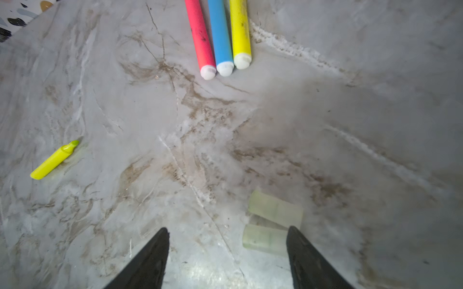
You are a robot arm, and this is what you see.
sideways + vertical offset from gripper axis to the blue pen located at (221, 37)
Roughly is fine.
To center the blue pen located at (221, 37) on the tool axis, the gripper moves 4 millimetres to the left and 101 millimetres up.
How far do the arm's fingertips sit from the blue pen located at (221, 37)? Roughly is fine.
About 146 millimetres from the blue pen located at (221, 37).
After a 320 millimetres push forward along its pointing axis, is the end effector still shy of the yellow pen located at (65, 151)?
nope
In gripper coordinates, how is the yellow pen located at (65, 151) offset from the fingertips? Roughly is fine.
The TCP reaches the yellow pen located at (65, 151) after a tool-frame translation of 235 millimetres to the left, 29 millimetres down and 147 millimetres forward.
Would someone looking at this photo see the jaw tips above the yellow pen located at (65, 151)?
Nope.
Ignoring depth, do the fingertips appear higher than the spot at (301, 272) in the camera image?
Yep.
